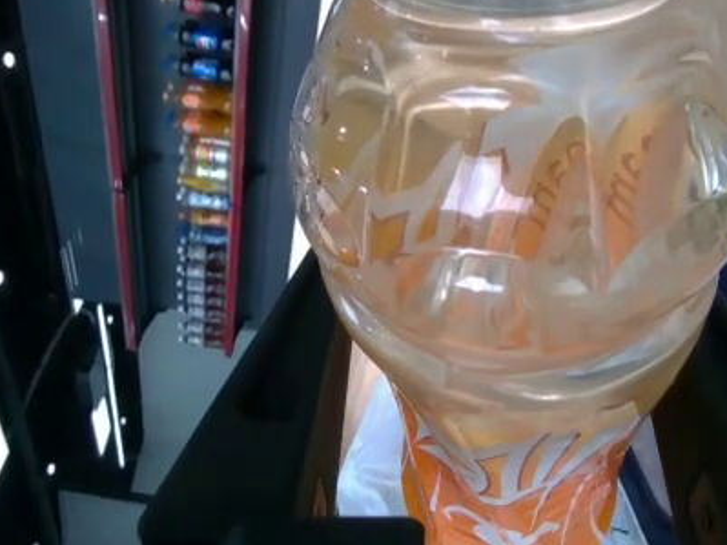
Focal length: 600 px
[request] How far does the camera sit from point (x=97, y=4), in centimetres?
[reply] about 159.6 centimetres
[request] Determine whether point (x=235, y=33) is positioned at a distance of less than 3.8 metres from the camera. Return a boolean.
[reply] true
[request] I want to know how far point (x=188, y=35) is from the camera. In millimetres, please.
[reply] about 1670 millimetres
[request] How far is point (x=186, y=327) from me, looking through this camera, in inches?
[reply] about 88.9 inches
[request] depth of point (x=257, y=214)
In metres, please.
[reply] about 2.101 metres
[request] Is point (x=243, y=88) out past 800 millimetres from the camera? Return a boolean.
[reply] true
